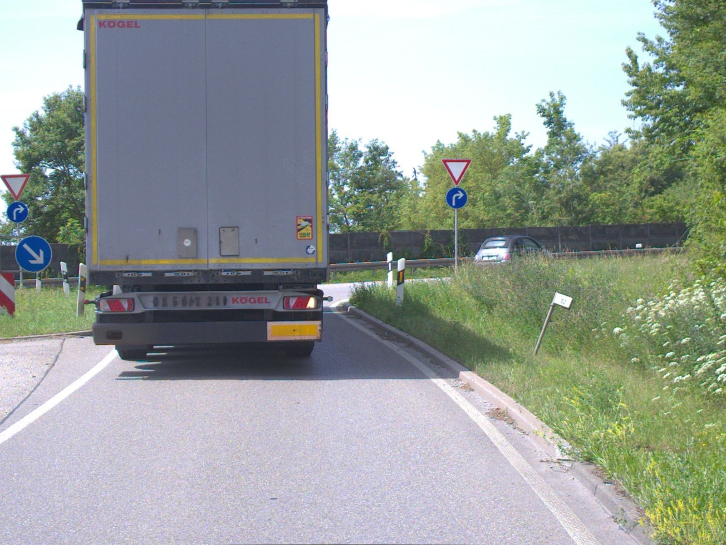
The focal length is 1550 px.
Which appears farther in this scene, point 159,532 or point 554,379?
point 554,379

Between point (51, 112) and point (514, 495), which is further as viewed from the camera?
point (51, 112)

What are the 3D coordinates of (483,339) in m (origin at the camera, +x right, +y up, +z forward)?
(1.52, -0.83, 19.70)

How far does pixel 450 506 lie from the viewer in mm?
9056

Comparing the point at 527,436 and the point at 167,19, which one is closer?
the point at 527,436

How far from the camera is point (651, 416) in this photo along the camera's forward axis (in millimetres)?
12450

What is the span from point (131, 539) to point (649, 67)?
37212 millimetres

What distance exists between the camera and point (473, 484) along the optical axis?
9.84m

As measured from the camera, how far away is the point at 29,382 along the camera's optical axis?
16.4 m

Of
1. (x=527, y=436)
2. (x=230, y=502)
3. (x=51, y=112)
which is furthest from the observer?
(x=51, y=112)

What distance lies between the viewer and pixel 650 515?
7.88 m

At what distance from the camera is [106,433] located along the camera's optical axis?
12149 mm

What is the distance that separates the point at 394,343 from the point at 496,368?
18.4 ft

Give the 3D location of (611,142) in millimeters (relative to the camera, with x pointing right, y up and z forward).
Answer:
(12235, 6340, 76770)

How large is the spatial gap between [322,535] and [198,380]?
8439mm

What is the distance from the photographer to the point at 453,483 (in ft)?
33.0

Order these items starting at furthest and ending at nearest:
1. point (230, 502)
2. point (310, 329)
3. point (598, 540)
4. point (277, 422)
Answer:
point (310, 329) → point (277, 422) → point (230, 502) → point (598, 540)

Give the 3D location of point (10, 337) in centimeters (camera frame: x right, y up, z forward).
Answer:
(-521, -95, 2289)

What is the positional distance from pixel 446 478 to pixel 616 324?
433 inches

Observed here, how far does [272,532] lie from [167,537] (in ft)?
1.82

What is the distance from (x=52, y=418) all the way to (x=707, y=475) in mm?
6307

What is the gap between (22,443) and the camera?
38.1 feet

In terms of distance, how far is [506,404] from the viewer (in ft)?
45.8
